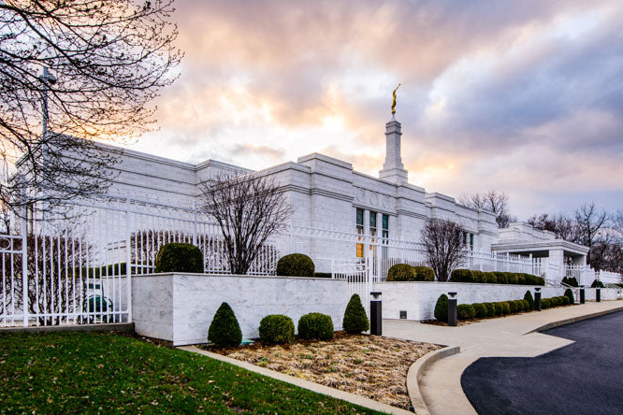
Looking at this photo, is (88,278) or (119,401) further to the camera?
(88,278)

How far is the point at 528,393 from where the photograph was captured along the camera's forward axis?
6.34 meters

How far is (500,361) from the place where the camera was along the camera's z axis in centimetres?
861

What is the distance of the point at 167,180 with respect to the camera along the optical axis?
84.2 feet

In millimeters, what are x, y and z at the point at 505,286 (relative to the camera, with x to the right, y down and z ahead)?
(8700, 3554, 19482)

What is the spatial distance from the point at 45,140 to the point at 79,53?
1262mm

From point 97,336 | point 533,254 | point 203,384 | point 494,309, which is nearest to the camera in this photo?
point 203,384

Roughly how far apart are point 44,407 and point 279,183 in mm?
19035

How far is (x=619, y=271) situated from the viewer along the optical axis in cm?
5445

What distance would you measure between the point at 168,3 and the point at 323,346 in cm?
695

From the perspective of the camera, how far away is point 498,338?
37.7 ft

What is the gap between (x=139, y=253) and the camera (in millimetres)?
9334

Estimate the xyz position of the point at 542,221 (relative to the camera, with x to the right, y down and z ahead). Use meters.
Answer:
(34.95, 2.11, 65.91)

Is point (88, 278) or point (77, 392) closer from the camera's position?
point (77, 392)

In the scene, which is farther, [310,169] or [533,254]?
[533,254]

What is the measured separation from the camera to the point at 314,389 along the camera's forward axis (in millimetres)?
5658

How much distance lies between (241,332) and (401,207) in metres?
21.1

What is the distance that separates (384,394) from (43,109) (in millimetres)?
5961

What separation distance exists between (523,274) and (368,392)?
1912 centimetres

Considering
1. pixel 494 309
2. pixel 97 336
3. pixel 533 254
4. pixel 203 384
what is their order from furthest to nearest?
pixel 533 254 > pixel 494 309 > pixel 97 336 > pixel 203 384

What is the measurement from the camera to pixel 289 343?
30.3 ft

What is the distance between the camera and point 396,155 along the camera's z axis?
2995cm

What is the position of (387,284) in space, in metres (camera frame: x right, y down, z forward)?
(2.73, 2.77, 15.64)
